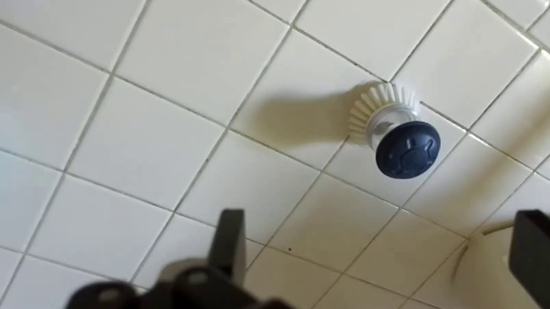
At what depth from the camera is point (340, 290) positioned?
617 millimetres

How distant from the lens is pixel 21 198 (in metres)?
0.481

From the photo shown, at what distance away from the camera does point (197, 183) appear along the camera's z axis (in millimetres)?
502

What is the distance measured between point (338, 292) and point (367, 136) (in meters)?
0.247

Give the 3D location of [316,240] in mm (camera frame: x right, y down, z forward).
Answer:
(48, 98, 565)

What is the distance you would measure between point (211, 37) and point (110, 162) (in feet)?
0.509

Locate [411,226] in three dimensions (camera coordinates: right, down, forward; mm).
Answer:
(158, 84, 576)

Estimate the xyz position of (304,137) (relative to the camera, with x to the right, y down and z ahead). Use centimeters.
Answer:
(2.9, -1.7, 49.1)

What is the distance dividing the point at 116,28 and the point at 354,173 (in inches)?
10.59

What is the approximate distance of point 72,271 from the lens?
0.537 metres

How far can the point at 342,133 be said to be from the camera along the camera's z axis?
0.495 m

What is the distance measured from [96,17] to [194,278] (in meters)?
0.344

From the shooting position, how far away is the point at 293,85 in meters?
0.460

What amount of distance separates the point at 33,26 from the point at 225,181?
0.216 metres

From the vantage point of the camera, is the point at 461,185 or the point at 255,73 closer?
the point at 255,73

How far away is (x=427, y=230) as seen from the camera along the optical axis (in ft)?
1.910

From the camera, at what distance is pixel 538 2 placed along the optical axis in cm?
45.1

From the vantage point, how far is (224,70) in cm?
44.3

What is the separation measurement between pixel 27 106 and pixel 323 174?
0.922ft

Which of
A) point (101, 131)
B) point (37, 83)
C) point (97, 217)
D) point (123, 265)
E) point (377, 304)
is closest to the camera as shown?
point (37, 83)

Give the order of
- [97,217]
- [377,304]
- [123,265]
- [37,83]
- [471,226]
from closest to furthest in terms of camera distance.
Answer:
1. [37,83]
2. [97,217]
3. [123,265]
4. [471,226]
5. [377,304]

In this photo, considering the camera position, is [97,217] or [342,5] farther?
[97,217]

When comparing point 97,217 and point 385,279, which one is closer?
point 97,217
